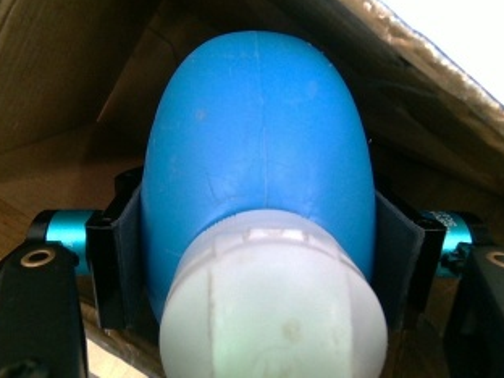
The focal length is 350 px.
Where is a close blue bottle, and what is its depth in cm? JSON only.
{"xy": [259, 196], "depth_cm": 7.8}
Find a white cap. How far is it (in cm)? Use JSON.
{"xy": [273, 309], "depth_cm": 5.4}
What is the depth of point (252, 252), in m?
0.060
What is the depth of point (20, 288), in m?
0.064
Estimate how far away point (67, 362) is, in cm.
5.1
